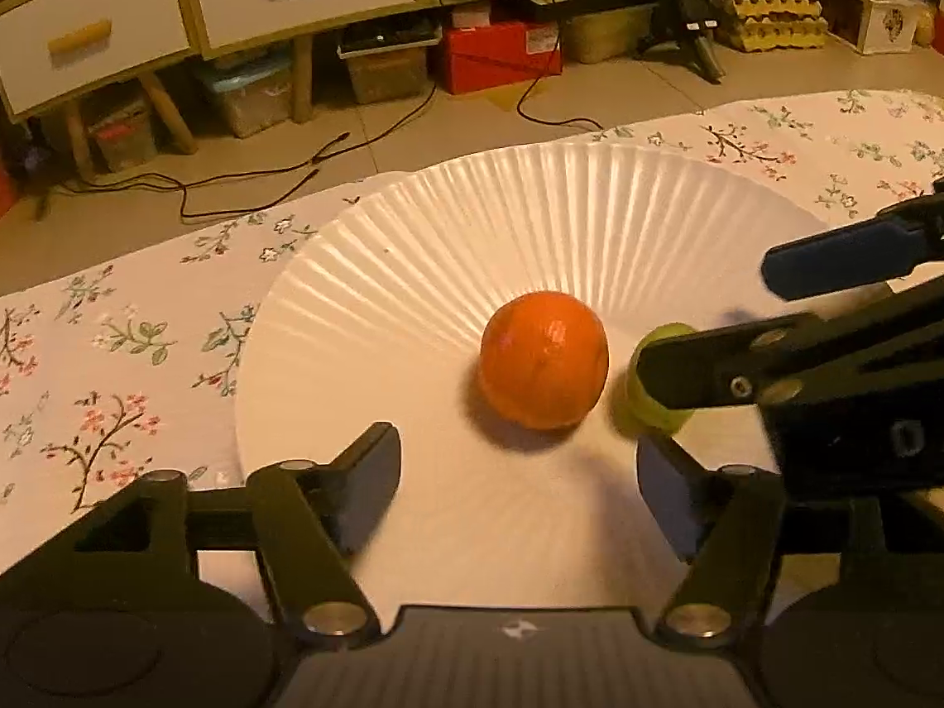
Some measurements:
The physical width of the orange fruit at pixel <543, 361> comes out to 3.7 cm.
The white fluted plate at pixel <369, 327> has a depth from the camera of 20.1 cm.
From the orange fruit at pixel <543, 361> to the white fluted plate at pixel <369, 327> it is 6.6 cm.
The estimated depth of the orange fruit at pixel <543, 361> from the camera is 16.8 cm.
